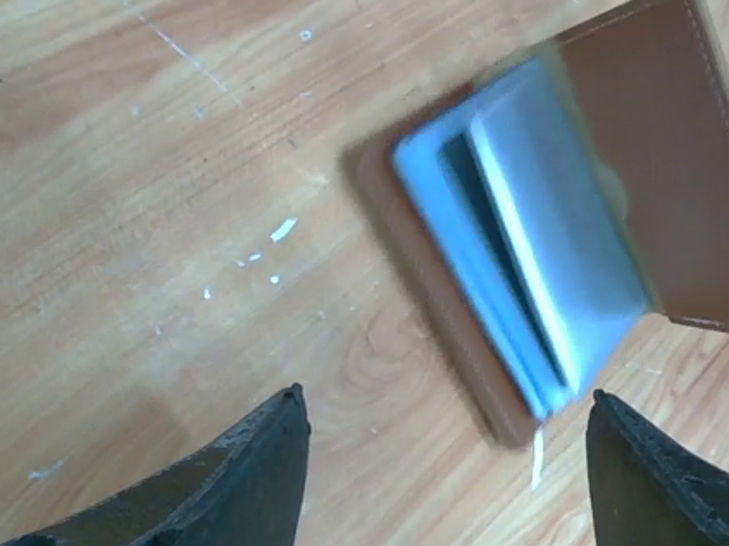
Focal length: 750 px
Q: what is distance of the spot at pixel (x=448, y=140) to the camera
Answer in centimeters. No need to be exact. Leave out the unit.
A: 22
Q: what is distance of the spot at pixel (x=273, y=467) to the camera
Answer in centimeters. No need to be exact. Leave out the unit.
A: 11
Q: what is distance of the spot at pixel (x=95, y=176) to the camera
Answer in centimeters. No need to be exact. Leave out the unit.
A: 18
Q: what is distance of the spot at pixel (x=316, y=119) to the camera
Answer in centimeters. No need to be exact. Leave out the unit.
A: 21
